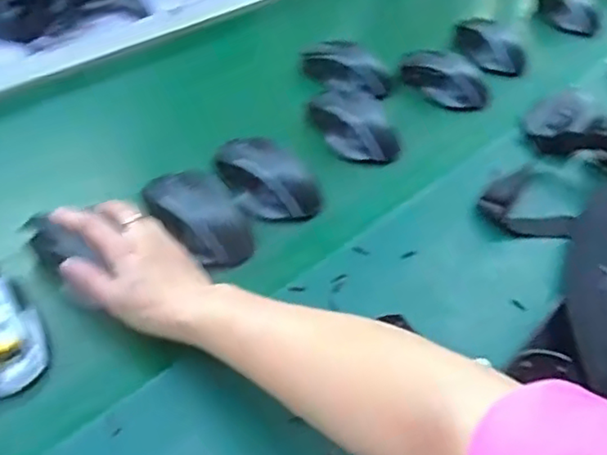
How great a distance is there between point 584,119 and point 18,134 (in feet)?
2.247

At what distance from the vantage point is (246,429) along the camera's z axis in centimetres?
43.3

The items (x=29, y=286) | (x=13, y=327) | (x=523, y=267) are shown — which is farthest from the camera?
(x=523, y=267)

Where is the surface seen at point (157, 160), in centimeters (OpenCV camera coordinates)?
(-22.5, -10.3, 98.1)

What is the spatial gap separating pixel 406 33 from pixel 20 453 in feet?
3.052

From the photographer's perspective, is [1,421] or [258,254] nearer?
[1,421]

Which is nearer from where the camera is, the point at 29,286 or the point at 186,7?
the point at 29,286

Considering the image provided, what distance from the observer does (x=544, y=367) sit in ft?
1.393

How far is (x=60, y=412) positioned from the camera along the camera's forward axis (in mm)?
468

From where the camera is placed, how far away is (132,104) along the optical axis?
96.3 cm

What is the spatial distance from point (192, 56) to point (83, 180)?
0.285 meters

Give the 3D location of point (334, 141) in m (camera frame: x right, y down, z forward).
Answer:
(0.032, -0.089, 0.660)

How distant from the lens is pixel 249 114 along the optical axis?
42.51 inches

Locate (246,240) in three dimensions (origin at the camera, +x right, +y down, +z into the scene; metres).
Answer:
(-0.049, 0.011, 0.552)

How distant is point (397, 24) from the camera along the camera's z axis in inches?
44.02

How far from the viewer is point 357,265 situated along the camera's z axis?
0.542 m

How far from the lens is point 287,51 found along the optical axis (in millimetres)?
1094

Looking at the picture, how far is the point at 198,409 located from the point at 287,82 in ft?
2.486

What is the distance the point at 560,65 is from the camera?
0.920 meters

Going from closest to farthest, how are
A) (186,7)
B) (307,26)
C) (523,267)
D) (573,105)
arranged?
(523,267) < (573,105) < (186,7) < (307,26)

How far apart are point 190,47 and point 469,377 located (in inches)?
33.53

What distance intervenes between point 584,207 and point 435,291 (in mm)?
185

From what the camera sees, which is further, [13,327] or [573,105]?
[573,105]
